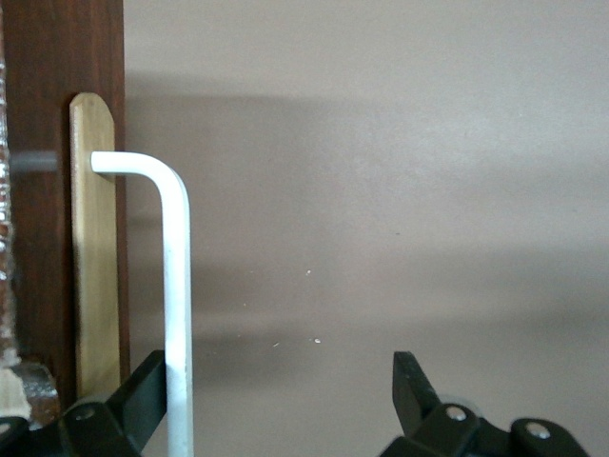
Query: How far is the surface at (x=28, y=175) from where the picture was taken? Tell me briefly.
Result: Around 0.113 metres.
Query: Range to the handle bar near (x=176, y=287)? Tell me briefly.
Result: Maybe 0.131 metres.
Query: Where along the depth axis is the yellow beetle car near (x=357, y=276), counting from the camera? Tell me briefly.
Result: I'd need a view that shows the yellow beetle car, and this one doesn't.
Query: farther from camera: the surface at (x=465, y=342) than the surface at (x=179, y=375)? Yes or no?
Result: yes
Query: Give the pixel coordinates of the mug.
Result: This image doesn't seem to have a mug in it.
